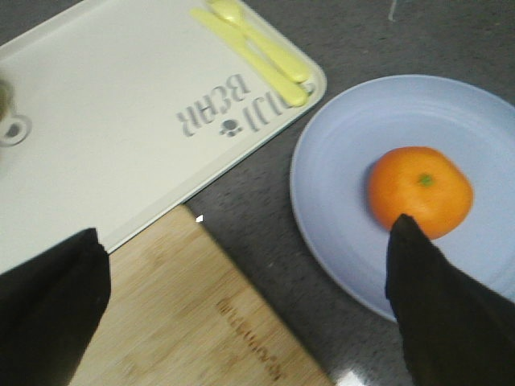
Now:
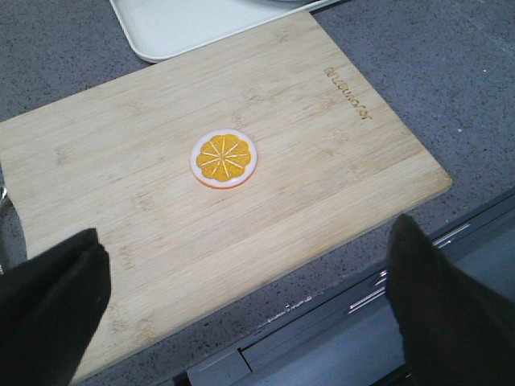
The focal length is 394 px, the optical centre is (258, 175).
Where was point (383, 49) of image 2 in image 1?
[285, 235]
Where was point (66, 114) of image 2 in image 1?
out of view
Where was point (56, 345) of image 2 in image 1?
on the gripper
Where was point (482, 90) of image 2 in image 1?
hidden
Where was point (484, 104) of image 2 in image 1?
hidden
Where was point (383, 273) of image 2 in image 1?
out of view
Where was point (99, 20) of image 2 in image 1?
out of view
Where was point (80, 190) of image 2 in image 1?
out of view
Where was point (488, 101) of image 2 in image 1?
hidden
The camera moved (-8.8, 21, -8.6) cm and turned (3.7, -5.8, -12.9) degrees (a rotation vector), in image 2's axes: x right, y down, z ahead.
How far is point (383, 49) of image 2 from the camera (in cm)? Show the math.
In image 1: (285, 235)
Lens distortion: small
With the camera's turn undone = (285, 235) rotated by (-3.7, 5.8, 12.9) degrees = (308, 271)
Parallax in y = 271 − 49 = 222 px
Pixels from centre = 271 − 175 = 96 px
Depth = (focal length × move down − pixels from centre × move ahead) ÷ parallax = (394 × 21 − 96 × (-8.6)) ÷ 222 = (8274 − (-825.6)) ÷ 222 = 9099.6 ÷ 222 = 41.0 cm
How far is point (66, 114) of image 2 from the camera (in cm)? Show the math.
In image 1: out of view, so can't triangulate
Estimated depth ≈ 36.4 cm
